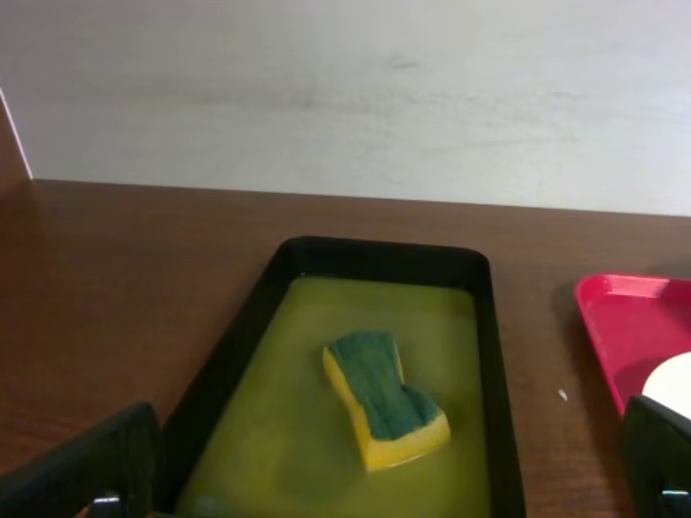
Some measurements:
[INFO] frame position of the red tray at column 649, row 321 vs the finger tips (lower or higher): higher
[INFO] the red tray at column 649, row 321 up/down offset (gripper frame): down: 0.157 m
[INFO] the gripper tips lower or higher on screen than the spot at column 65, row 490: higher
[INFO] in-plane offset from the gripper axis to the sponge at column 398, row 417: right: 0.002 m and down: 0.132 m
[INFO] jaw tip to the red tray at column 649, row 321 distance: 0.388 m
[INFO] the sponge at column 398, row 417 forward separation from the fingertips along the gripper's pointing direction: 0.135 m
